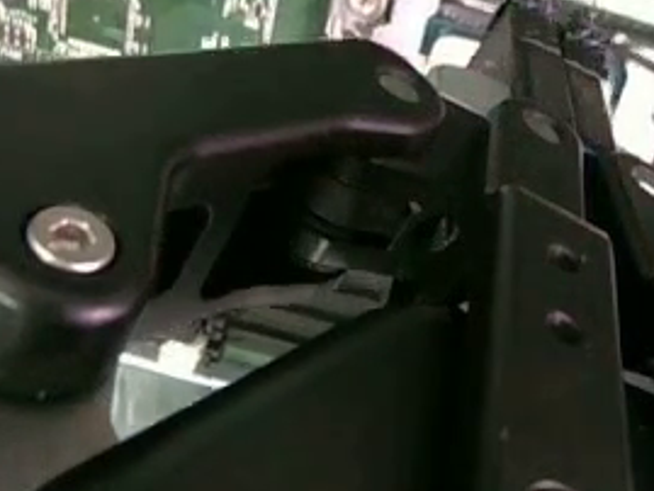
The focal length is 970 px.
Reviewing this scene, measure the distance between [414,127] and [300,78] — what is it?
1.4cm

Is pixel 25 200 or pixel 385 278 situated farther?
pixel 385 278

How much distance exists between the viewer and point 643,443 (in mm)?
85

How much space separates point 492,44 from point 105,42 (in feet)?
0.35

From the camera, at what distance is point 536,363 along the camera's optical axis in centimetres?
7.6

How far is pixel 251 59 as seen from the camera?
10.3 cm

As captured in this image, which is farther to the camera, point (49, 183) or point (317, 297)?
point (317, 297)

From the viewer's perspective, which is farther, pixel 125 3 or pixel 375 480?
pixel 125 3

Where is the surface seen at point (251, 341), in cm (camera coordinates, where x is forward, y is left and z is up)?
(25.6, 1.8, -2.4)

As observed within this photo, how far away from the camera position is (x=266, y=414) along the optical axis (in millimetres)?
73

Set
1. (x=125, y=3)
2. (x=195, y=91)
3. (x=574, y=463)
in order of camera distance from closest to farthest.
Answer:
1. (x=574, y=463)
2. (x=195, y=91)
3. (x=125, y=3)

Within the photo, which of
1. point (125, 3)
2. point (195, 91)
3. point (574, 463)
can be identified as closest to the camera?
point (574, 463)

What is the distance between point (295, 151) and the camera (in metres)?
0.10

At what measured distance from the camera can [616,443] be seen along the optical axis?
7.1 centimetres

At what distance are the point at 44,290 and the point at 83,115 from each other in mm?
21

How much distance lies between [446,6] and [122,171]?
4.85 inches

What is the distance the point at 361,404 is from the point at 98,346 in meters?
0.02

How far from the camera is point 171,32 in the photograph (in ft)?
0.70

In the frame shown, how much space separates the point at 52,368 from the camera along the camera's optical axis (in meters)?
0.07

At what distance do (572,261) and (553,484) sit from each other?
30 millimetres

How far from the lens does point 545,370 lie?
75mm

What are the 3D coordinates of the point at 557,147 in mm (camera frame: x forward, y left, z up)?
(113, -28, 12)

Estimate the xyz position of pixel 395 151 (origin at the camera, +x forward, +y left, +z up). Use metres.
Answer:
(0.106, -0.008, 0.010)
